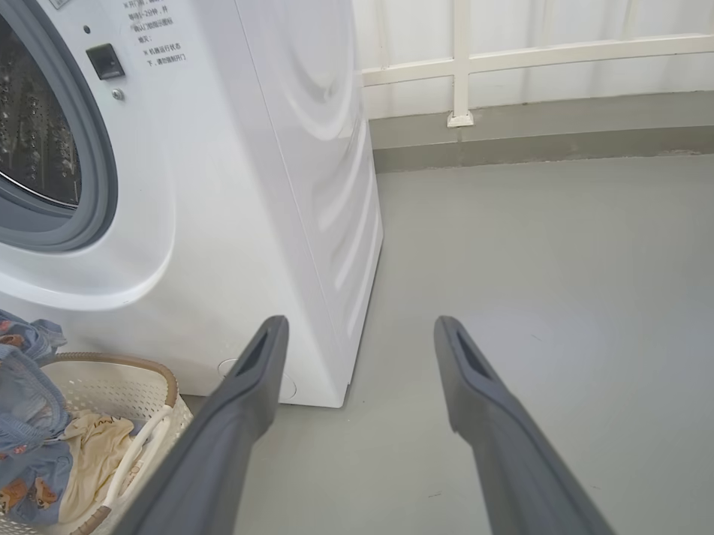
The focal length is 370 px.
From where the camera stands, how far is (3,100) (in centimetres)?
43.5

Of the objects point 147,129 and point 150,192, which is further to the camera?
point 150,192

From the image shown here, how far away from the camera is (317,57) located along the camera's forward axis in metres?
0.382

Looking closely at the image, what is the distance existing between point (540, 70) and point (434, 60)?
0.301 meters

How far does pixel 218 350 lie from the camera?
43.6 centimetres

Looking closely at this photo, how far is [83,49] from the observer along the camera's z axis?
24.5 cm

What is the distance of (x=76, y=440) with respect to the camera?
467 millimetres

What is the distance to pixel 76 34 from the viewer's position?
239 millimetres

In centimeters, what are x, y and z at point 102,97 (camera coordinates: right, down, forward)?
(-19.2, -12.8, 26.8)

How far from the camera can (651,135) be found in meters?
0.813

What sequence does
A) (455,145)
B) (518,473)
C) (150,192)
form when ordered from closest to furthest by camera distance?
(518,473)
(150,192)
(455,145)

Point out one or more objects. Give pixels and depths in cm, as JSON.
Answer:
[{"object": "basket", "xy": [118, 377], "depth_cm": 49.6}, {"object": "washing machine", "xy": [230, 186], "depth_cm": 27.7}, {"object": "cream cloth", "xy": [87, 449], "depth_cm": 46.7}]

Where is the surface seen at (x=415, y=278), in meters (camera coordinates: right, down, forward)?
(0.106, 0.020, 0.675)

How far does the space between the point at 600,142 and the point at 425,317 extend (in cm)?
62.6

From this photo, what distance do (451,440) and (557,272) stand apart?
34.5 cm

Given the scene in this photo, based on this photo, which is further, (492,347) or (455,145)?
(455,145)

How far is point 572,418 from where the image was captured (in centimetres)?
43.7

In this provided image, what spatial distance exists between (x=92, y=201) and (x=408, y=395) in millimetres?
427
